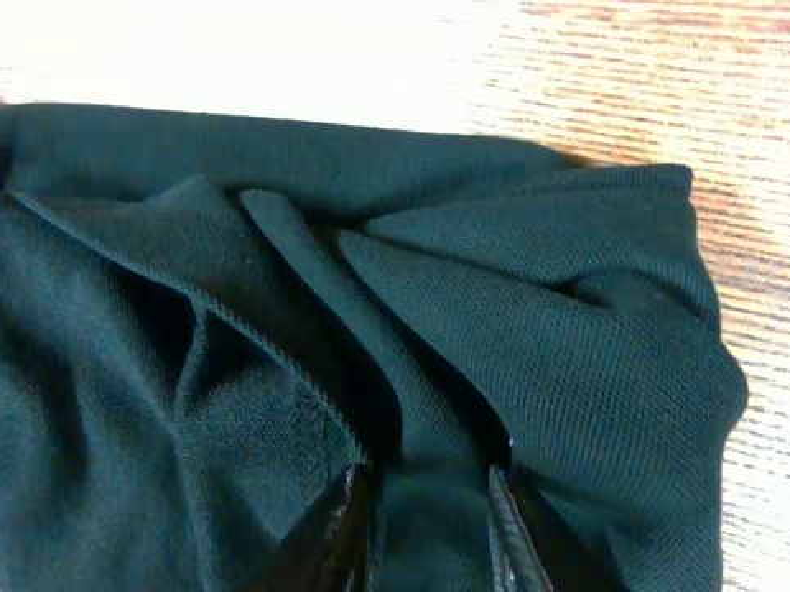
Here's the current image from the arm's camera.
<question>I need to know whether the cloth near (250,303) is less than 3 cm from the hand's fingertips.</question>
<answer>nope</answer>
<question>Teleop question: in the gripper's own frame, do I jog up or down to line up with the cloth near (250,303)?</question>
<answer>up</answer>
